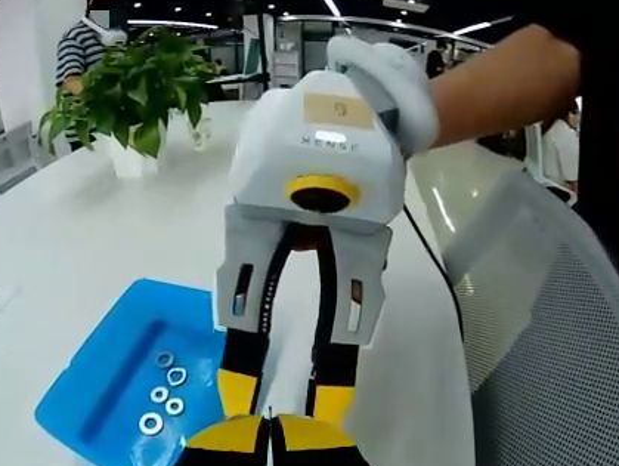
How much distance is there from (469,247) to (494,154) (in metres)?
4.982

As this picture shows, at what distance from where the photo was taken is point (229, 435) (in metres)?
0.082

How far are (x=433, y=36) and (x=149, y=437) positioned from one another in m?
6.620

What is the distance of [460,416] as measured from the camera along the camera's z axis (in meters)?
0.212

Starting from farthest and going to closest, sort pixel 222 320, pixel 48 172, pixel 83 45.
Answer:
pixel 83 45, pixel 48 172, pixel 222 320

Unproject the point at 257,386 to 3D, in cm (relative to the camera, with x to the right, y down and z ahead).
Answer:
(-2.6, 7.9, 14.6)

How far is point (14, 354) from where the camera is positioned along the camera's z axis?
8.25 inches

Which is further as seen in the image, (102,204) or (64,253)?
(102,204)

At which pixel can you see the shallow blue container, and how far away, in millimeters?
(93, 409), 181 millimeters

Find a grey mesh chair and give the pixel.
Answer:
(570, 392)

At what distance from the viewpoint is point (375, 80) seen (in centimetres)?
11.4

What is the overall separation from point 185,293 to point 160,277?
0.114m

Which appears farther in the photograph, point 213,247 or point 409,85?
point 213,247

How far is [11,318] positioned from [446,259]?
60.4 cm

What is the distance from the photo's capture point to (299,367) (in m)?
0.254

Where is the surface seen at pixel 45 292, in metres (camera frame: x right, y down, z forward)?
(-0.351, 0.067, 0.301)

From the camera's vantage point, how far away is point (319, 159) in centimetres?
10.3

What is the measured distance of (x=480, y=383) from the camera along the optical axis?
0.862 ft

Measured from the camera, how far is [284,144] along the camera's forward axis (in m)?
0.102
